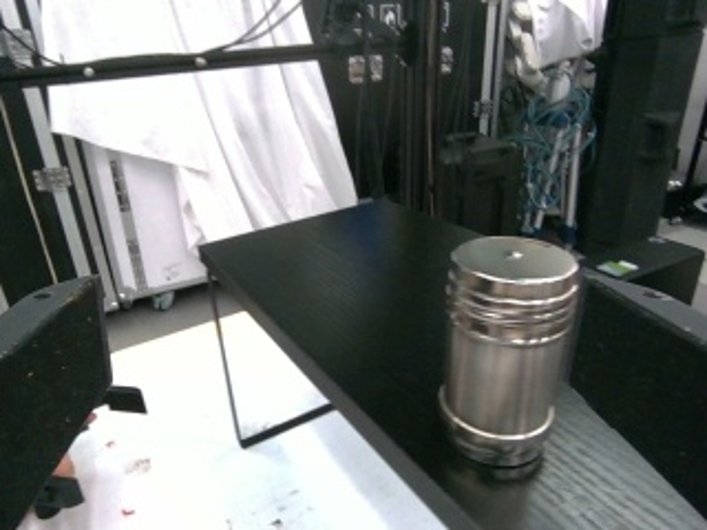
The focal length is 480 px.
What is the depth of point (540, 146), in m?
2.128
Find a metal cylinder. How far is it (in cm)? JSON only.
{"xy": [504, 350], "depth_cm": 16.0}
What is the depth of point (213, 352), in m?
0.653
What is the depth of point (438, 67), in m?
1.321
